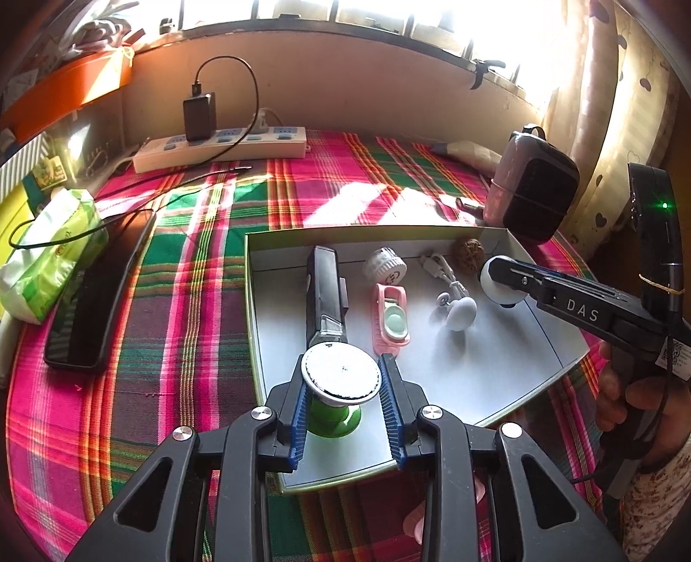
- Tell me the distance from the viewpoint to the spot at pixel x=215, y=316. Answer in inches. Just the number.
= 6.2
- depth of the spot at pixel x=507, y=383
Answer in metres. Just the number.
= 0.158
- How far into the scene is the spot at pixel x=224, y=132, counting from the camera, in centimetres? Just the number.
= 30.3
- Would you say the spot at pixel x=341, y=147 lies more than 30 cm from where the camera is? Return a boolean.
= True
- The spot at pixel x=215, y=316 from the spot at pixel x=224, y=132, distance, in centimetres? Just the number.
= 29.9
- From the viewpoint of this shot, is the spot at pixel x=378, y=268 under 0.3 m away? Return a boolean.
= True
